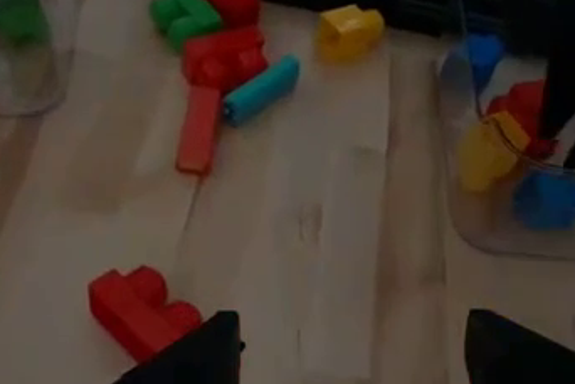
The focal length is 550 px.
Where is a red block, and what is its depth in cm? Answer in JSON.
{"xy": [145, 322], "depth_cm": 30.2}
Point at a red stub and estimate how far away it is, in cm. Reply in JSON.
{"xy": [204, 96], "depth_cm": 42.1}
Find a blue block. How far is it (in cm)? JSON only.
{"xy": [249, 98], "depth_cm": 41.8}
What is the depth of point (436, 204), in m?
0.42
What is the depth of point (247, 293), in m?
0.35
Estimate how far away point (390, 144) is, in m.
0.45
